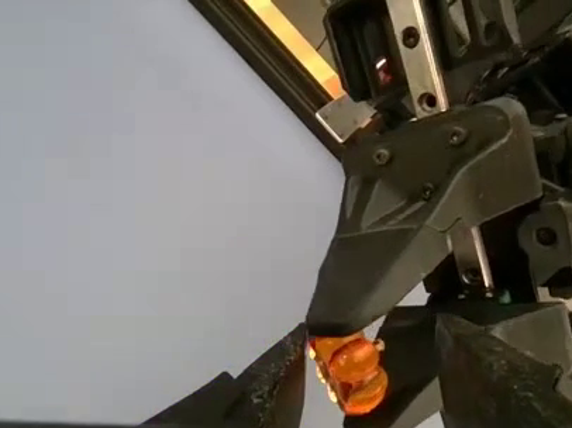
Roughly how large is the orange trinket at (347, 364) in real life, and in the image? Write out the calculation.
Physical size ~ 1.8 cm
Endpoints: (344, 337), (355, 415)
Size in the image = sqrt((355 - 344)**2 + (415 - 337)**2) = 79 px
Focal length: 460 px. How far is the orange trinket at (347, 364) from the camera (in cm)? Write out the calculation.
Depth = focal length * physical size / size in the image = 460 * 1.8 / 79 = 10.5 cm
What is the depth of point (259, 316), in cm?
39.4
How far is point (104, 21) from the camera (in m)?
0.452
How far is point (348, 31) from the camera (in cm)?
15.4
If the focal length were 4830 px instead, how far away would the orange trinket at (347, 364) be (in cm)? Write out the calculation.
Depth = focal length * physical size / size in the image = 4830 * 1.8 / 79 = 110.1 cm
